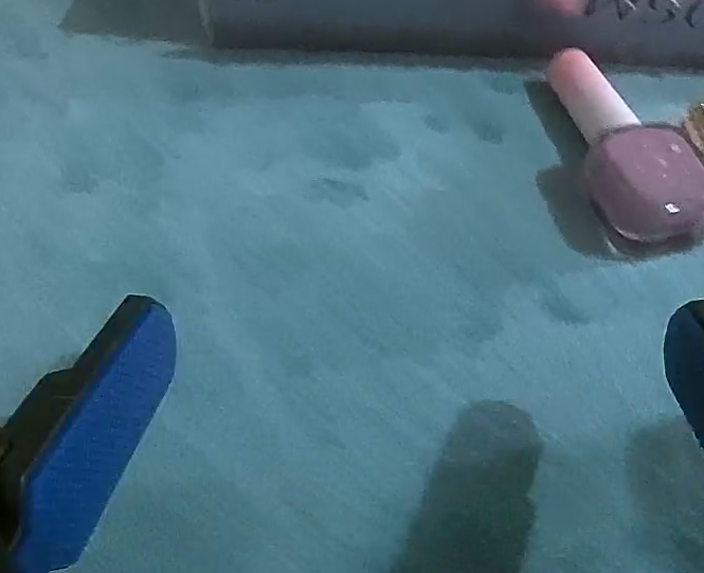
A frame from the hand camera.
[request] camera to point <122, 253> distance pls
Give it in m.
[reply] 0.161 metres
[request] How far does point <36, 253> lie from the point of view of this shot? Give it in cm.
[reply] 15.9 centimetres
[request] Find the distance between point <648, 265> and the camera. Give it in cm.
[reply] 16.8 centimetres
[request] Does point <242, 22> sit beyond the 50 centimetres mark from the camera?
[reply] nope
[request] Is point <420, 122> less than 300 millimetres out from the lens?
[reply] yep
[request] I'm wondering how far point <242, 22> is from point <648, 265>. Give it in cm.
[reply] 14.6 centimetres
